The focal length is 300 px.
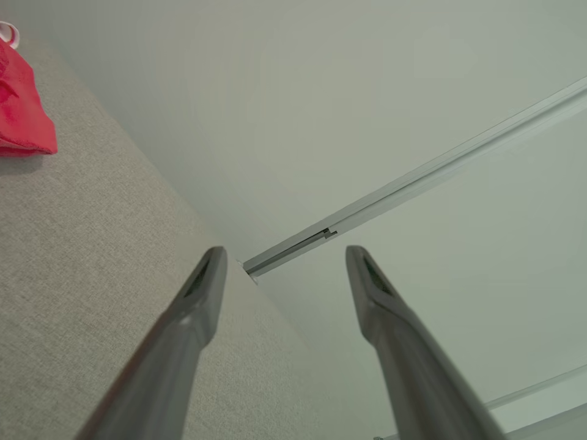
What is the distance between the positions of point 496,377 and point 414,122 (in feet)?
3.131

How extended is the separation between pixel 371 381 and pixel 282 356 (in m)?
0.763

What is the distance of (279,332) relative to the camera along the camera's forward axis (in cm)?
47.5

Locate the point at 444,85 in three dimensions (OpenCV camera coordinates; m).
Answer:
(0.308, -0.276, 0.612)

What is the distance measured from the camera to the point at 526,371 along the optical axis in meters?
1.025

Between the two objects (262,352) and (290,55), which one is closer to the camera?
(262,352)

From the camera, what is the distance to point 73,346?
0.599 ft

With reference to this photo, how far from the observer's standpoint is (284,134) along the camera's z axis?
2.124ft

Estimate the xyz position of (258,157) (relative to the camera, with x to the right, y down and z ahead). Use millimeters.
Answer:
(-78, -136, 667)

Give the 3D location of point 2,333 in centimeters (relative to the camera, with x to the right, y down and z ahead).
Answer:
(-15.3, 6.0, 15.3)

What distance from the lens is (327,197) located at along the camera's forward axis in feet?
2.380

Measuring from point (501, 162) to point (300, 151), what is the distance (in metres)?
0.467

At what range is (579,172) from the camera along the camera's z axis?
0.705 m

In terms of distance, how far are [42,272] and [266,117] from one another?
51.5 cm

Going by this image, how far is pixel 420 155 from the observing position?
683 mm

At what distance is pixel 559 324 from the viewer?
0.932 m

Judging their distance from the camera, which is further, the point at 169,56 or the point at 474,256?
the point at 474,256

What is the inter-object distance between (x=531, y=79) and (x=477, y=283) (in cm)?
53.3

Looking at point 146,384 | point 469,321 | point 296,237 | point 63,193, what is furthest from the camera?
point 469,321

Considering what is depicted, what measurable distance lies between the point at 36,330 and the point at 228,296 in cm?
23.1

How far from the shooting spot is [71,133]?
0.281m

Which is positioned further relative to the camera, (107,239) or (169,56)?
(169,56)

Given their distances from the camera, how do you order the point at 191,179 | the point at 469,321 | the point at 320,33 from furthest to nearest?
the point at 469,321 → the point at 191,179 → the point at 320,33
